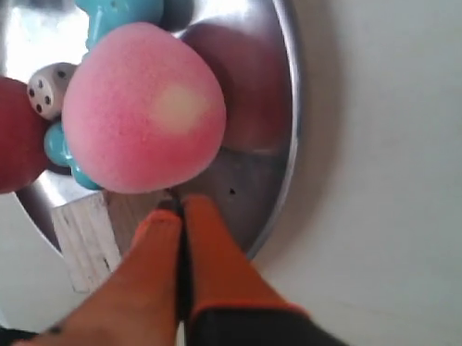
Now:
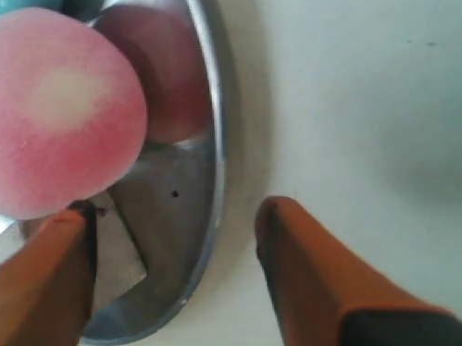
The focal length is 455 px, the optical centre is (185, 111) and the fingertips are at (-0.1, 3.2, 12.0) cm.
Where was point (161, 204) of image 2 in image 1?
[219, 198]
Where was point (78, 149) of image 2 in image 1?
[181, 149]
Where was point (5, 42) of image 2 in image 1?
[135, 56]
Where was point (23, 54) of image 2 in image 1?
[150, 69]
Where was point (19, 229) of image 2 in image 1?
[104, 199]
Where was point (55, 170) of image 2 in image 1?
[160, 162]
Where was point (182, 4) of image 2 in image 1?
[270, 33]
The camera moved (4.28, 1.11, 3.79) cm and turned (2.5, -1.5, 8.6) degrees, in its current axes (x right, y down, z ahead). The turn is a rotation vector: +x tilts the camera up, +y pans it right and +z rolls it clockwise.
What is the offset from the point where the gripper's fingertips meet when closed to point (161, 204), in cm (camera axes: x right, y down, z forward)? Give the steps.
In image 1: (219, 198)
Lens distortion: small
Corrected for the turn = (219, 198) rotated by (-2.5, 1.5, -8.6) degrees = (246, 212)
Parallax in x = 246 − 161 = 85 px
Pixels from centre = 246 − 185 = 61 px
Depth = (focal length × move right − pixels from centre × move ahead) ÷ parallax = (455 × 4.28 − 61 × 3.79) ÷ 85 = (1947.4 − 231.19) ÷ 85 = 1716.21 ÷ 85 = 20.2 cm
Right of the camera = (x − centre x) × depth ÷ focal length = (161 − 185) × 20.2 ÷ 455 = -1.1 cm
Down from the camera = (y − centre y) × depth ÷ focal length = (204 − 111) × 20.2 ÷ 455 = 4.1 cm
From the fingertips = (right, down, depth) − fingertips = (-1.1, 4.1, 20.2) − (-0.1, 3.2, 12.0) = (-1.0, 0.9, 8.2) cm
Between the fingers? no
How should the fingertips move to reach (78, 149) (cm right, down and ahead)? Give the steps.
In image 1: (181, 149)
Lens distortion: small
Corrected for the turn = (181, 149) rotated by (-2.5, 1.5, -8.6) degrees = (200, 168)
Parallax in x = 200 − 78 = 122 px
Pixels from centre = 200 − 185 = 15 px
Depth = (focal length × move right − pixels from centre × move ahead) ÷ parallax = (455 × 4.28 − 15 × 3.79) ÷ 122 = (1947.4 − 56.85) ÷ 122 = 1890.55 ÷ 122 = 15.5 cm
Right of the camera = (x − centre x) × depth ÷ focal length = (78 − 185) × 15.5 ÷ 455 = -3.6 cm
Down from the camera = (y − centre y) × depth ÷ focal length = (149 − 111) × 15.5 ÷ 455 = 1.3 cm
From the fingertips = (right, down, depth) − fingertips = (-3.6, 1.3, 15.5) − (-0.1, 3.2, 12.0) = (-3.5, -1.9, 3.5) cm
Between the fingers? no
